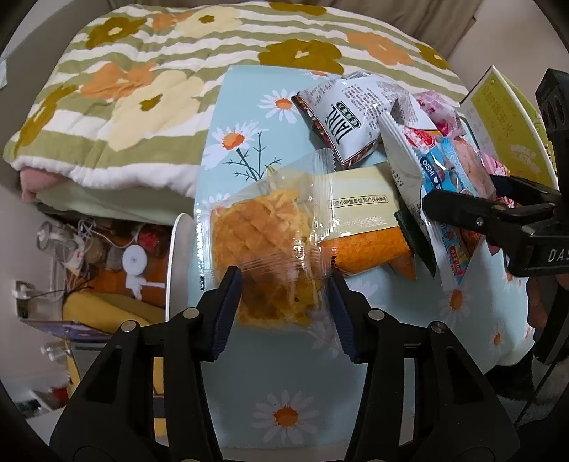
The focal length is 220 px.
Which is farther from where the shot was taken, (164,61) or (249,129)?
(164,61)

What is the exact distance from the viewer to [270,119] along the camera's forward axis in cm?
20.7

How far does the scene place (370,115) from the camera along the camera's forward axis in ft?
0.49

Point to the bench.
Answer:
[285,409]

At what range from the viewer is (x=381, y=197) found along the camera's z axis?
0.13m

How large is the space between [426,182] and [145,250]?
943 mm

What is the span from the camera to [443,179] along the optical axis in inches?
4.15

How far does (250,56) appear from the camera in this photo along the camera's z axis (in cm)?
48.9

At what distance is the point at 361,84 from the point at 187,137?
0.34 metres

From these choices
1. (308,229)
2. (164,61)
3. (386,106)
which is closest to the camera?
(308,229)

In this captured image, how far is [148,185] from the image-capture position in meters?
0.37

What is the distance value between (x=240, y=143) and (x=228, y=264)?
4.75 inches

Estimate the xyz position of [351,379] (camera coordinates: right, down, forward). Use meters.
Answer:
(0.054, 0.132, 0.137)

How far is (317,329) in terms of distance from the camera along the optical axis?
0.492 feet

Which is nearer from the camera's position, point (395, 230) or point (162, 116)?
point (395, 230)

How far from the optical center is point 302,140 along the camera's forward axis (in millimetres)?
202

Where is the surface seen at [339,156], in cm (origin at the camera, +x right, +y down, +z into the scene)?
(4.1, -4.8, 16.1)

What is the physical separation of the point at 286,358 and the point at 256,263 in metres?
0.09
